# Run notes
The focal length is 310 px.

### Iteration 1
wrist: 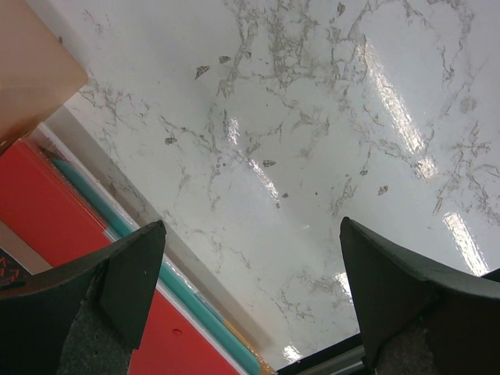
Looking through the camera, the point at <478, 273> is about 30.0 cm away.

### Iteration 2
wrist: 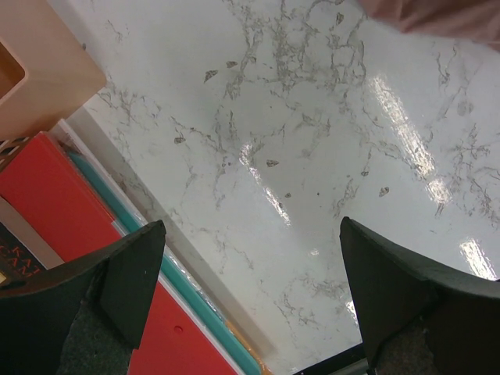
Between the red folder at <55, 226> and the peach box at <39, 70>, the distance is 13.6 cm.
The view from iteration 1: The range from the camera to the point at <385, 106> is 24.4 cm.

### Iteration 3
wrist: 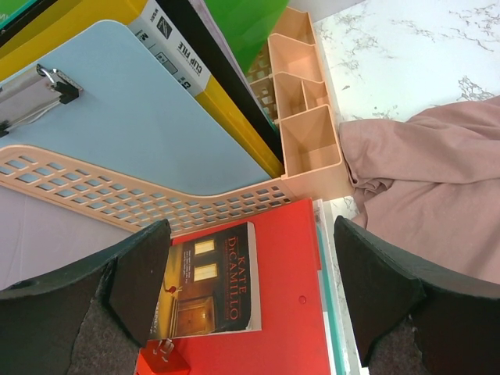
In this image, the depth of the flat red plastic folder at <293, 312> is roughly 33.1 cm.
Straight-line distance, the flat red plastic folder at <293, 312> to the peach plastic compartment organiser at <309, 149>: 22.3 cm.
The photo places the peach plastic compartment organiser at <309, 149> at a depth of 43.9 cm.

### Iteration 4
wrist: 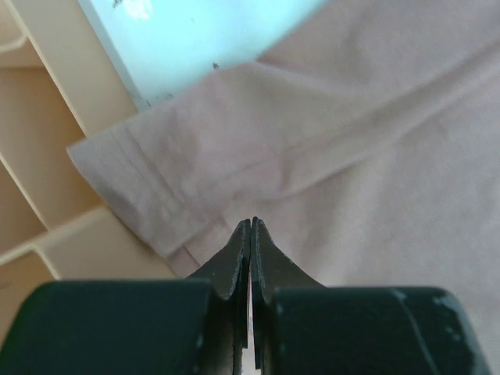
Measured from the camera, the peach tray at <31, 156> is 13.9 cm away.

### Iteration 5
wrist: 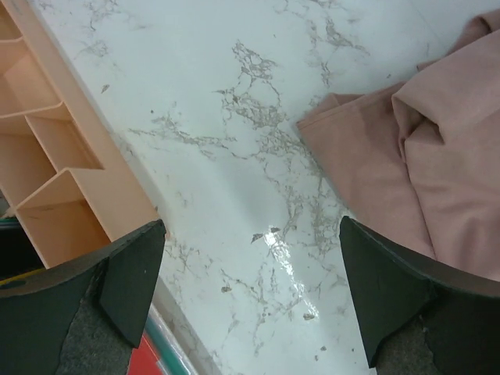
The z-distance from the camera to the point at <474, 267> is 23.9 cm.

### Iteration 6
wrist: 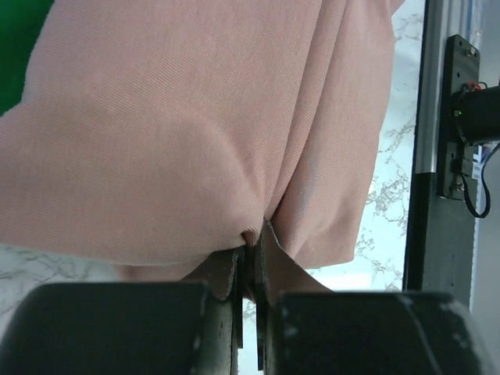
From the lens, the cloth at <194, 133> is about 10.9 cm away.
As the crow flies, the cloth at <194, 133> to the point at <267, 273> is 5.6 cm.
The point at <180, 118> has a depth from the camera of 10.7 cm.
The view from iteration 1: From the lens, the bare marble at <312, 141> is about 25.6 cm away.
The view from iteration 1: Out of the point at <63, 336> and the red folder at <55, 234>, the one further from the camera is the red folder at <55, 234>.
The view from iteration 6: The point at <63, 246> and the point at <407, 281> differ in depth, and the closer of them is the point at <63, 246>.
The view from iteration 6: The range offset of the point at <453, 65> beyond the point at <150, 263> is 26.3 cm.
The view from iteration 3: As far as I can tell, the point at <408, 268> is 8.5 cm from the camera.
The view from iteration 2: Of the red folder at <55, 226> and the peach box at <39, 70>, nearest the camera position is the peach box.
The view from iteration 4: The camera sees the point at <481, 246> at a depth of 14.4 cm.
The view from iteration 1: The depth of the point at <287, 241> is 29.2 cm.
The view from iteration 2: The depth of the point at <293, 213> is 28.7 cm.
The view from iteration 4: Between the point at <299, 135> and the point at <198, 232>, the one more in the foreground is the point at <299, 135>.
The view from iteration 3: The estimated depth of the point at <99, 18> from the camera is 17.7 cm.
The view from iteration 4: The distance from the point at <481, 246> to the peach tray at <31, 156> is 21.5 cm.
